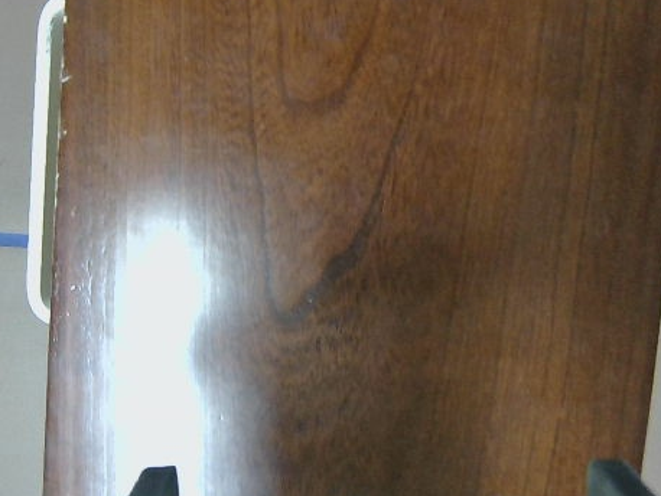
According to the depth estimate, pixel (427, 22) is 27.4cm from the camera.
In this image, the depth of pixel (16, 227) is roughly 49.6cm.
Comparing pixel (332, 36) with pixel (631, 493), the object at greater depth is pixel (332, 36).
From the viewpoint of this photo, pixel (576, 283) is 28.3cm away.
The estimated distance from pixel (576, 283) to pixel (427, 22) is 12.5cm.
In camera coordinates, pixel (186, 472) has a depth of 29.1cm.
